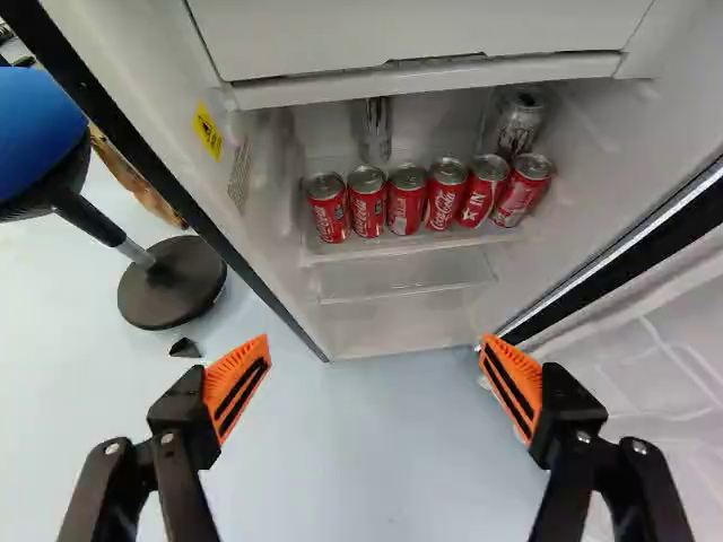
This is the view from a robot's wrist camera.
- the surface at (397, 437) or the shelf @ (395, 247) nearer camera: shelf @ (395, 247)
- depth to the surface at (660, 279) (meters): 0.257
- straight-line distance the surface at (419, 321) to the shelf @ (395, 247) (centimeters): 39.1
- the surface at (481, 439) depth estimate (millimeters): 637
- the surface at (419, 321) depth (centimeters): 77.7
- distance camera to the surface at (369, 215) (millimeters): 399
